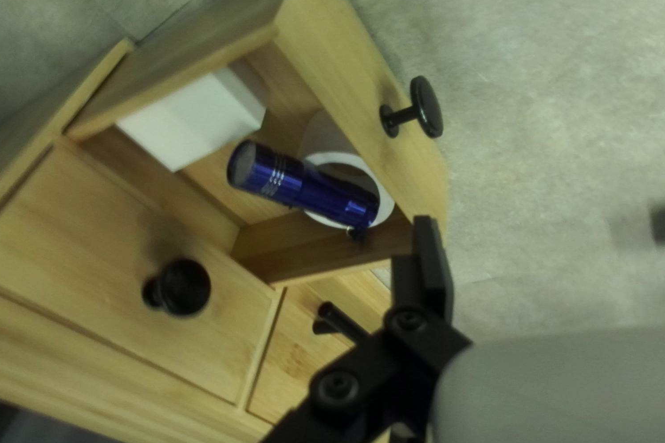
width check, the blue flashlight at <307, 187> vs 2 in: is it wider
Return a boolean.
False

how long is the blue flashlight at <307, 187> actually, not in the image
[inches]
3.4 in.

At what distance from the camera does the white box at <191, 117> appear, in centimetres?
23.5 cm.

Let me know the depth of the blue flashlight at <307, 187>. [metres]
0.242 m.

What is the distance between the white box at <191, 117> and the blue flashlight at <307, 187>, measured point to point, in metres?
0.066 m.

